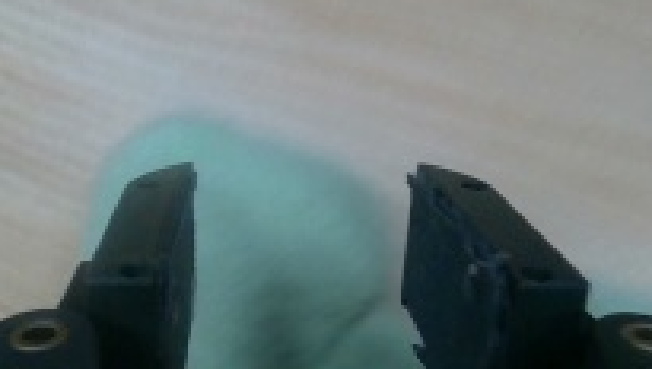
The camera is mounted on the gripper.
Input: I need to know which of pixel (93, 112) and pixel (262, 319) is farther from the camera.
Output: pixel (93, 112)
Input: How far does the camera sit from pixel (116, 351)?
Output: 7.2 cm
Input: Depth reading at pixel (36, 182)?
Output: 17.1 cm
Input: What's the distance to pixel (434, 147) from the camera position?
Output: 18.0 cm
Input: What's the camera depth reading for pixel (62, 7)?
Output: 19.9 cm
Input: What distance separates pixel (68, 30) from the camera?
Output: 19.5 cm
